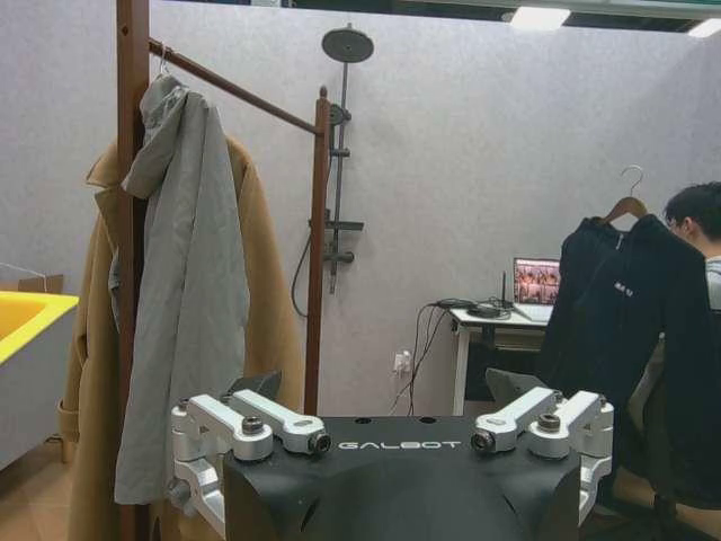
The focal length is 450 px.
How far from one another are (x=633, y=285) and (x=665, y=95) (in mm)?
1652

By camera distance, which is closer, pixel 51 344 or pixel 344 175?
pixel 51 344

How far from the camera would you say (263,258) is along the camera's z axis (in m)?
0.761

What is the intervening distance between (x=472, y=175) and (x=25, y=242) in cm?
242.2

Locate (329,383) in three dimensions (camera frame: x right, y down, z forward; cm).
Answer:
(-18.7, 58.6, 244.4)

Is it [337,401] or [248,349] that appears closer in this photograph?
[248,349]

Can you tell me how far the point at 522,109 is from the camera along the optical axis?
7.545ft

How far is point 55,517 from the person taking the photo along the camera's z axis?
159.8 centimetres

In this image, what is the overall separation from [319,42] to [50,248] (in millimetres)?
1804

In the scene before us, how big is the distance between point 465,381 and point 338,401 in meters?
0.715

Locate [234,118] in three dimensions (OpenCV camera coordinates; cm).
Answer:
(-67.0, -82.5, 230.2)

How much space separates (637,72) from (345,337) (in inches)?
81.07

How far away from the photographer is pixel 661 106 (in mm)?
2298

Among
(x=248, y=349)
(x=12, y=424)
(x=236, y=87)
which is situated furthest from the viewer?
(x=12, y=424)

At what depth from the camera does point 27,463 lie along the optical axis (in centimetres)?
188.3

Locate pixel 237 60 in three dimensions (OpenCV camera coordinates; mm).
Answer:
(-652, -1119, 2273)

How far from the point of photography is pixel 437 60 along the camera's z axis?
227.4cm

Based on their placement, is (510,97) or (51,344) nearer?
(51,344)

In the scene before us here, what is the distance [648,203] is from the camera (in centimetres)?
230.5

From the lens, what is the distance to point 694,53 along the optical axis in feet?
7.446

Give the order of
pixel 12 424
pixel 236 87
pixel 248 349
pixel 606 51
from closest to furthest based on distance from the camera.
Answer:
pixel 248 349 → pixel 236 87 → pixel 12 424 → pixel 606 51

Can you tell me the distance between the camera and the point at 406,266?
7.811 ft

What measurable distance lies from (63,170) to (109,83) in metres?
0.519
